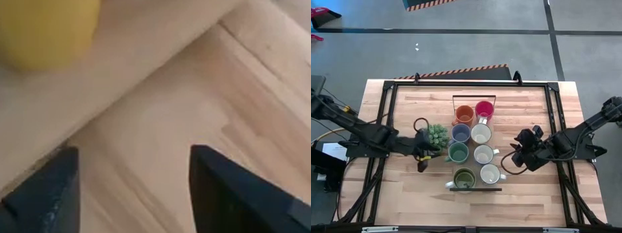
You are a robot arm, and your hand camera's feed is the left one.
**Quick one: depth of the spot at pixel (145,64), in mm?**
I'd estimate 264 mm.

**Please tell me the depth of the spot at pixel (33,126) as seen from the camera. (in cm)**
Depth: 24.3 cm.

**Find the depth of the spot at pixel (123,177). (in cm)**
The camera is 28.4 cm from the spot at pixel (123,177).

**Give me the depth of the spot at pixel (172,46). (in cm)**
It's roughly 27.0 cm from the lens.

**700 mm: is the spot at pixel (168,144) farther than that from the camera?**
No

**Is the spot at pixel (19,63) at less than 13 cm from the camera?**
No

